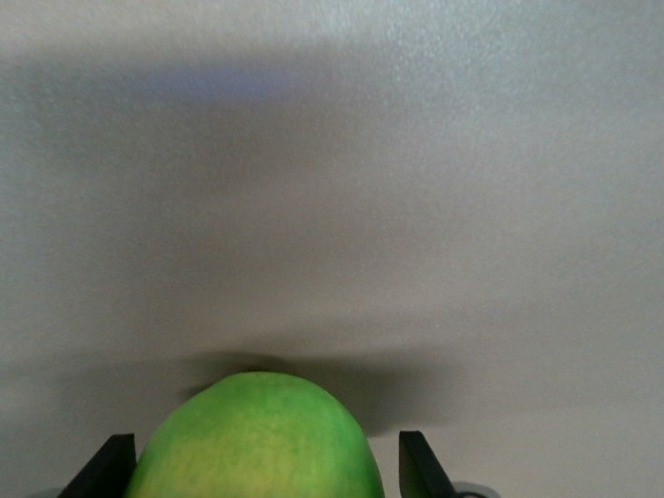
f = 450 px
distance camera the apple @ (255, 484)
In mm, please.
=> About 104 mm
